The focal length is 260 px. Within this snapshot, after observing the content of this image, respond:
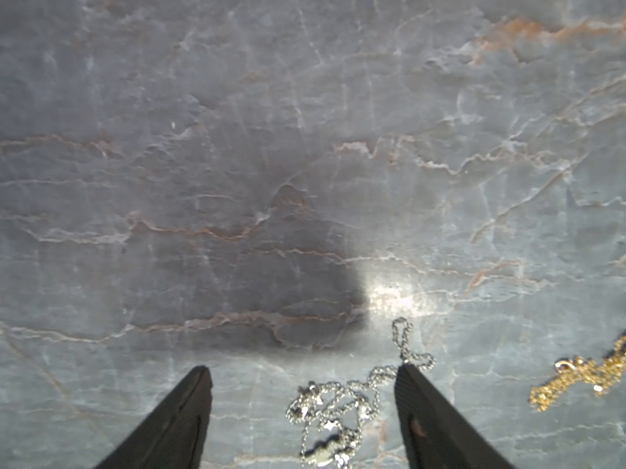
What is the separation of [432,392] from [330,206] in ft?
0.214

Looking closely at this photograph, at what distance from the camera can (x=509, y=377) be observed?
134 mm

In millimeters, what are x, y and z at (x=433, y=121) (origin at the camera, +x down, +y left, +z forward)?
(-39, -44, 100)

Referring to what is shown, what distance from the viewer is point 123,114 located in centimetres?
8.5

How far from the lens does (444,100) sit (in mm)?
99

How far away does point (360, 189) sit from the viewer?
102 mm

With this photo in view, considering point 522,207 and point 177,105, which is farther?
point 522,207

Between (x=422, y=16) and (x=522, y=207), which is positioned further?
(x=522, y=207)

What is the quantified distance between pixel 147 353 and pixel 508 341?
16.1cm

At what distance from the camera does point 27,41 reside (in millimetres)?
77

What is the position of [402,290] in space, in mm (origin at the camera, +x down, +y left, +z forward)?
(22, -38, 115)

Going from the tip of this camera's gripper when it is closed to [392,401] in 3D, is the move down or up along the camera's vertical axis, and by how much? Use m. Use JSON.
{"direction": "down", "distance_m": 0.025}

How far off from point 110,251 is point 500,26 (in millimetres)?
160

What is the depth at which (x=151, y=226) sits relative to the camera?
0.095 metres

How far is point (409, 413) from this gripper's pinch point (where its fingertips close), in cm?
3.8

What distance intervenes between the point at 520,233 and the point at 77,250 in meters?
0.176

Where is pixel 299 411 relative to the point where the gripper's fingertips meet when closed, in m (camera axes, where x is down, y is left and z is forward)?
(0.028, 0.001, 0.028)

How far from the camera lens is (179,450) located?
76 mm

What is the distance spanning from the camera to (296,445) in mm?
128

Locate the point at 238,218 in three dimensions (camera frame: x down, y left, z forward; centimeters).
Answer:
(-0.6, 2.8, 9.9)

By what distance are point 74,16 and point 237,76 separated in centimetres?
5.1

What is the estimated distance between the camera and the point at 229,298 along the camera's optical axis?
106 mm

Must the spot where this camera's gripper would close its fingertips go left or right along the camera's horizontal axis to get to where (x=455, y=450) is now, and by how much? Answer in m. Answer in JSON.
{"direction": "right", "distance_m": 0.039}

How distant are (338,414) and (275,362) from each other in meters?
0.041
